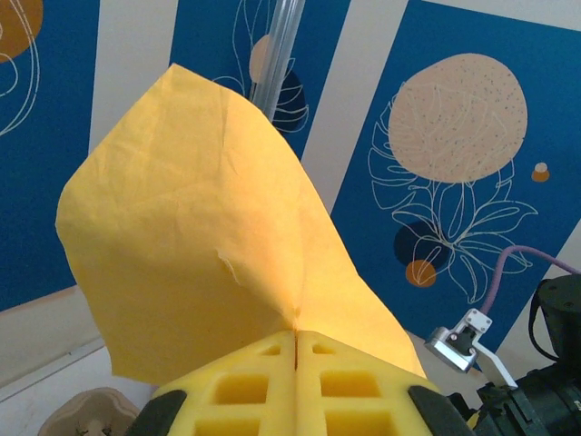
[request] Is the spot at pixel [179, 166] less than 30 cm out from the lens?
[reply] yep
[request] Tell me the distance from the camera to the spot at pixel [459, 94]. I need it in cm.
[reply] In camera coordinates, the spot at pixel [459, 94] has a depth of 65.1 cm.
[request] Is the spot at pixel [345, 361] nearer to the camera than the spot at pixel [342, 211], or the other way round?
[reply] In this photo, of the spot at pixel [342, 211] and the spot at pixel [345, 361], the one closer to the camera is the spot at pixel [345, 361].
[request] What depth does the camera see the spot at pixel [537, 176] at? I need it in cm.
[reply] In this image, the depth of the spot at pixel [537, 176] is roughly 61.9 cm.
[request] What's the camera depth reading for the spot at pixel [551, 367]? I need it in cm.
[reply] The z-distance from the camera to the spot at pixel [551, 367] is 32.8 cm.
